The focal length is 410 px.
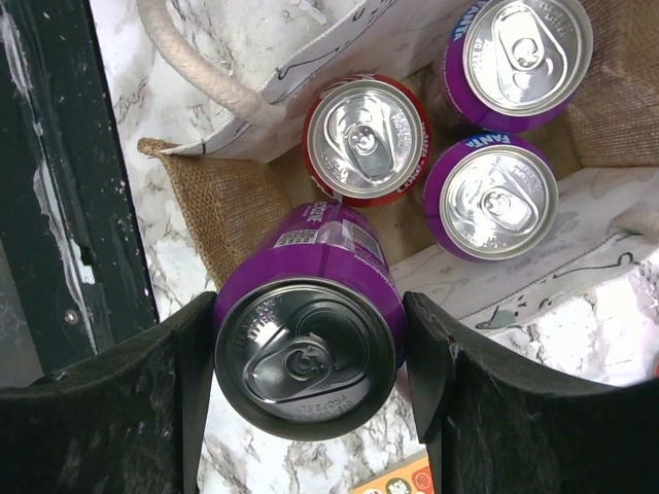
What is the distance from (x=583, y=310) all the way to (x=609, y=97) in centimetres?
18.2

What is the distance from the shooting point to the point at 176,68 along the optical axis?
0.453 feet

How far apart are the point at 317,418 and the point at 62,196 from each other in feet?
1.052

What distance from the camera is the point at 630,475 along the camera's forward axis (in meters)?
0.043

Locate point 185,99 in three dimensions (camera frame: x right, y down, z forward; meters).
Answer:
(-0.111, -0.114, 0.308)

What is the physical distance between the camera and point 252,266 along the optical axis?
0.125 meters

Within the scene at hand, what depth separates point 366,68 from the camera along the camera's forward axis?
0.236 meters

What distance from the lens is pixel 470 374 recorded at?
3.15 inches

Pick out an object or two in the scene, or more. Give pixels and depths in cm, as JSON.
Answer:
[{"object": "burlap wall", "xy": [221, 207], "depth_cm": 19.8}, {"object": "purple beverage can", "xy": [305, 355], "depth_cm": 11.6}, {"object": "black rail", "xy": [62, 154], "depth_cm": 32.8}]

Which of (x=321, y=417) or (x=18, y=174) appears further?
(x=18, y=174)

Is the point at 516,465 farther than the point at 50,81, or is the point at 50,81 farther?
the point at 50,81

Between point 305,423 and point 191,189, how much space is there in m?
0.107

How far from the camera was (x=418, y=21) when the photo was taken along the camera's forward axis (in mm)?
215

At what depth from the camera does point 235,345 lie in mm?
117

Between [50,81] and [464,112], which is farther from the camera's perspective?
[50,81]

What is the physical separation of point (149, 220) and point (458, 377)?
1.006 ft

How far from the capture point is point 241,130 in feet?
0.582

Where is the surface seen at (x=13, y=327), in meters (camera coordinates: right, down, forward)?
(-0.289, 0.072, 0.365)
